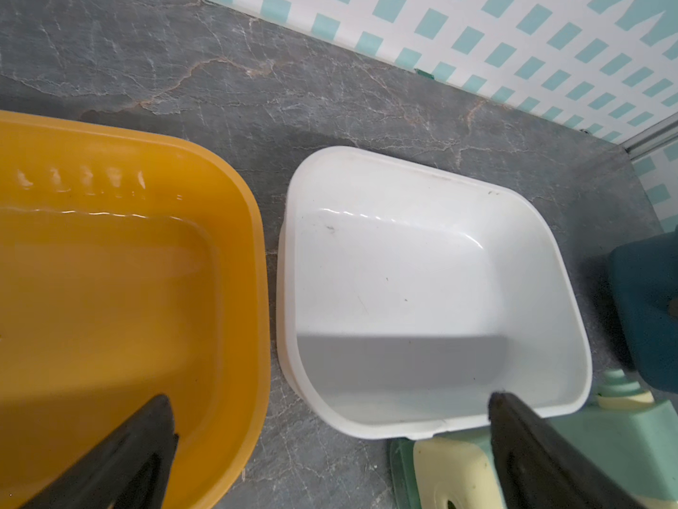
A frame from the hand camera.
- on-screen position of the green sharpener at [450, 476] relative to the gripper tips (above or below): Below.
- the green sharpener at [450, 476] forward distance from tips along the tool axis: 0.034 m.
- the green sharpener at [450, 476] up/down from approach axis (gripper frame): Down 0.094 m.
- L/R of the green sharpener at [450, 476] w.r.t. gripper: Right.
